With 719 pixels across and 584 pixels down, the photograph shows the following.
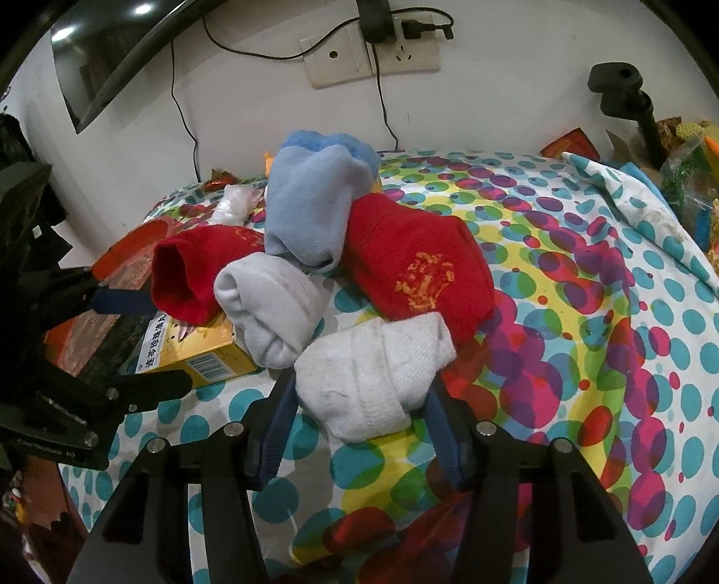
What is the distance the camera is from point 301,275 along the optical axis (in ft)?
0.454

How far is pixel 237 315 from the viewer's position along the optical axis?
12.5 centimetres

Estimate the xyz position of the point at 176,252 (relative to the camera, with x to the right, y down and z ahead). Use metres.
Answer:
(-0.109, -0.032, 0.137)

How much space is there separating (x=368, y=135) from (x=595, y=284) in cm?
33.1

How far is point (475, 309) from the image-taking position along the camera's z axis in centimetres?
11.8

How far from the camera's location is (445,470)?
74mm

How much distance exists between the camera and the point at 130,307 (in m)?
0.146

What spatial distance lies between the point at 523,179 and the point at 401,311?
235 mm

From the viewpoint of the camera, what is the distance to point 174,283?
0.476 feet

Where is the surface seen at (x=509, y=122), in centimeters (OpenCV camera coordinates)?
(19.4, -23.6, 26.0)

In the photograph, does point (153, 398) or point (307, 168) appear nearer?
point (153, 398)

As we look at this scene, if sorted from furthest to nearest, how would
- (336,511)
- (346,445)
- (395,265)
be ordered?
(395,265)
(346,445)
(336,511)

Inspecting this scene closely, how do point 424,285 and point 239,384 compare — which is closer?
point 424,285

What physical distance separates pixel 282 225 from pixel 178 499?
0.419 ft

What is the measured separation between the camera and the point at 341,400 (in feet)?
0.328

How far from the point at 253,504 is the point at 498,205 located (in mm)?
277

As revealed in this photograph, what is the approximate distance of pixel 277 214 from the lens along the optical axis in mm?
136
